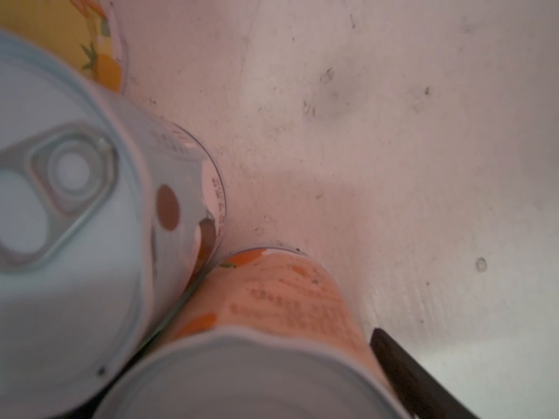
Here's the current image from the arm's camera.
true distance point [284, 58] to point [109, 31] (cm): 7
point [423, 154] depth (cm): 10
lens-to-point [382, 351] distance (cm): 9
